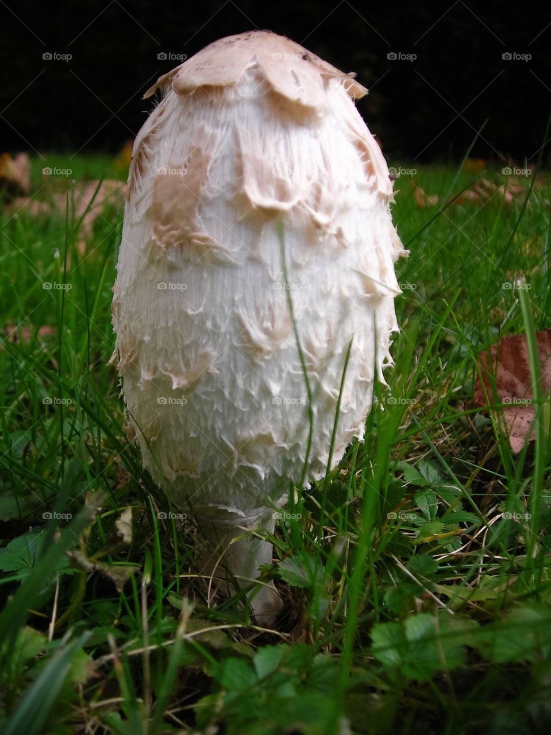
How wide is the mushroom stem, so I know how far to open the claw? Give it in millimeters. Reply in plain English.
To fit around the mushroom stem, the fingers should spread 17 mm.
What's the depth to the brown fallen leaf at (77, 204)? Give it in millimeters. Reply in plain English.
The z-distance from the camera to the brown fallen leaf at (77, 204) is 498 mm.
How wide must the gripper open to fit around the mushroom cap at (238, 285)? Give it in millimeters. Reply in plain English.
Edge to edge, the mushroom cap at (238, 285) spans 59 mm.
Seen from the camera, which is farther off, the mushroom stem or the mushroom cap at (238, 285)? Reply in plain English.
Depth comparison of the mushroom stem and the mushroom cap at (238, 285): the farther is the mushroom stem.
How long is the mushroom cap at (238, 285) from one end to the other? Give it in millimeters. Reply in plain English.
The real-world length of the mushroom cap at (238, 285) comes to approximately 102 mm.
